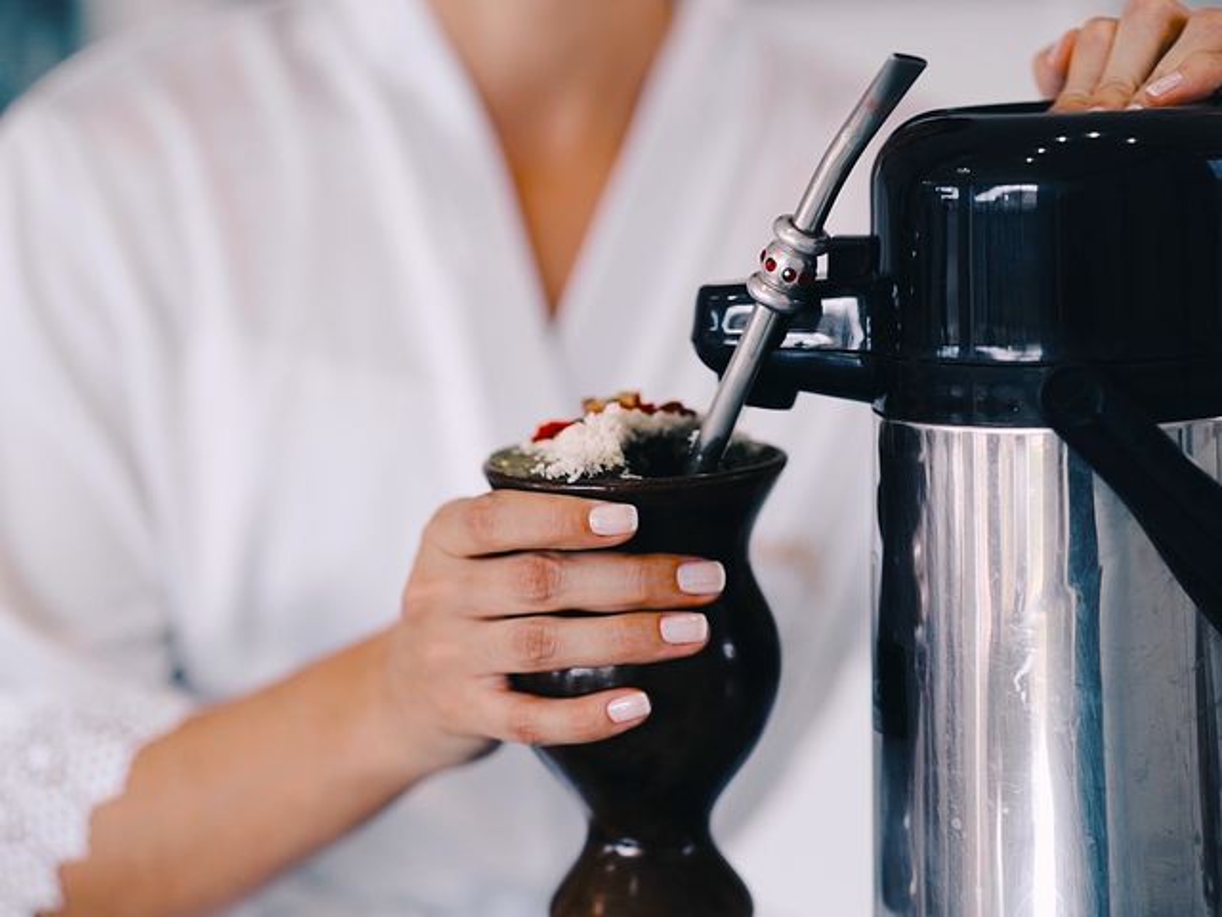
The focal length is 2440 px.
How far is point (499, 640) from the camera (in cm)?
73.7
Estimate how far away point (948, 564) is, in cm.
69.2
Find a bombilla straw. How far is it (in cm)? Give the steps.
Position in the image: (799, 249)
Endpoints: (692, 470), (898, 54)
Size in the image = sqrt((898 - 692)^2 + (470 - 54)^2) = 464 px
Physical size ≈ 13.0 cm
Distance = focal length * physical size / size in the image = 2440 * 13.0 / 464 = 68.4 cm
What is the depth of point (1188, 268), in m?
0.669
